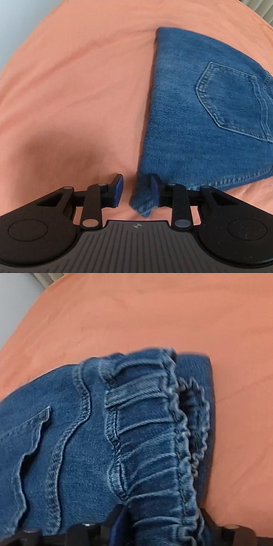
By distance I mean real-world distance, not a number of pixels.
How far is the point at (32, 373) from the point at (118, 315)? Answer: 16.7 centimeters
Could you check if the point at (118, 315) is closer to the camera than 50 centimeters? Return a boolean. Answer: true
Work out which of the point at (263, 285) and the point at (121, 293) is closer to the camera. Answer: the point at (263, 285)
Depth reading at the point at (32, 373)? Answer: 42.0 centimeters
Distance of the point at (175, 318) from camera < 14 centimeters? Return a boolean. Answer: false
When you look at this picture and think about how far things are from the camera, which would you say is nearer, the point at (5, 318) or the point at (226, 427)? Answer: the point at (226, 427)
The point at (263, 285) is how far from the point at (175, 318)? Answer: 12.3 centimeters
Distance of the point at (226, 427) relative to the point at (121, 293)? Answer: 37.6 centimeters
